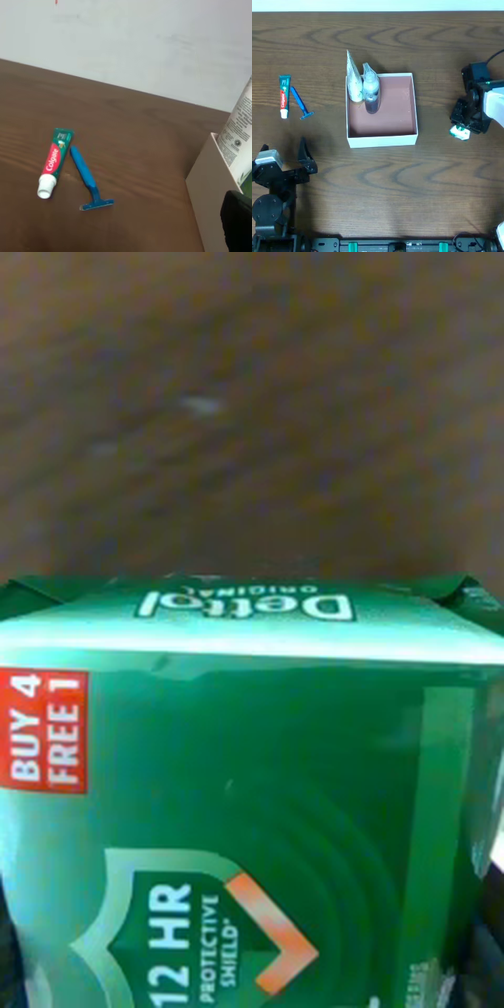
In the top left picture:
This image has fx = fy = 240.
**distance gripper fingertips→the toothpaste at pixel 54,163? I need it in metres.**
roughly 0.230 m

